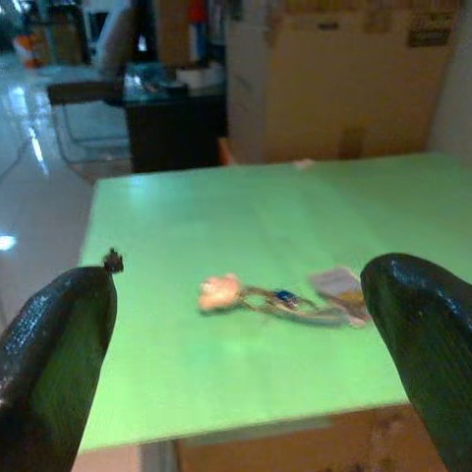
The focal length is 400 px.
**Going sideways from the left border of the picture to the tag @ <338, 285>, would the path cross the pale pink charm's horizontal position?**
Yes

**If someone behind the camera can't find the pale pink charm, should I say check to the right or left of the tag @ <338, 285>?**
Left

